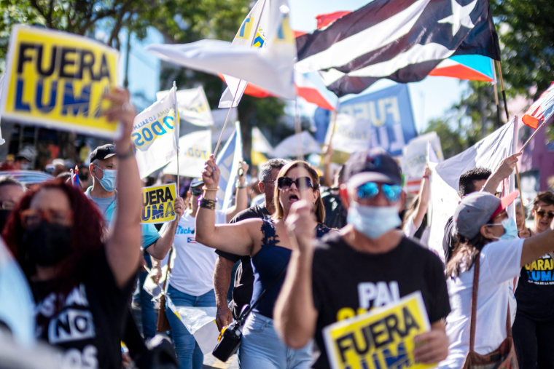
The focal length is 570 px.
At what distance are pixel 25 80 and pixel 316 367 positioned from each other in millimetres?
1751

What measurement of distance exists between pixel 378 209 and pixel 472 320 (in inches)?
48.1

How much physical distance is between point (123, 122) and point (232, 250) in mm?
1499

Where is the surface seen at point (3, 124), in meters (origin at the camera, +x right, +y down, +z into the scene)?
(-9.28, -2.05, 19.39)

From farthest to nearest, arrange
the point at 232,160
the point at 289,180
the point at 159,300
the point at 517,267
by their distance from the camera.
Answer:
the point at 232,160 > the point at 159,300 > the point at 289,180 > the point at 517,267

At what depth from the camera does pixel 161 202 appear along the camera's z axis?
525 centimetres

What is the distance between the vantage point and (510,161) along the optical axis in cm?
435

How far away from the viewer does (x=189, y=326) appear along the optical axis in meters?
5.00

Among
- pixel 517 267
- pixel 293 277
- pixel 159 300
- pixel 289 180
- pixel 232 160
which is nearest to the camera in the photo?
pixel 293 277

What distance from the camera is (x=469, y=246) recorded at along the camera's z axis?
3346 millimetres

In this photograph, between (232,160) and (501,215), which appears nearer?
(501,215)

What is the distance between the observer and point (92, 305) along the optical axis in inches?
92.0

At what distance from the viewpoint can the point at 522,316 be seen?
4914mm

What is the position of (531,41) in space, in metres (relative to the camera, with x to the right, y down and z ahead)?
(5.70, -3.20, 12.80)

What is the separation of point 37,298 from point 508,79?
13705 mm

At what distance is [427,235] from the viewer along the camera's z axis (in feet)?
25.2

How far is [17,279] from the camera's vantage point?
6.87 ft

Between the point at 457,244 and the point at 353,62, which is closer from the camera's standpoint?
the point at 457,244

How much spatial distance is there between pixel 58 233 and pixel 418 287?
155 centimetres

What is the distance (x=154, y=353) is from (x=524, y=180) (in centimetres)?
2573

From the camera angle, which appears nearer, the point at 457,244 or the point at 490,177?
the point at 457,244

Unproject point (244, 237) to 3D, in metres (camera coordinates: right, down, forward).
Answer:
(-0.21, 0.34, 3.67)

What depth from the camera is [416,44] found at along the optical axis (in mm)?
5723
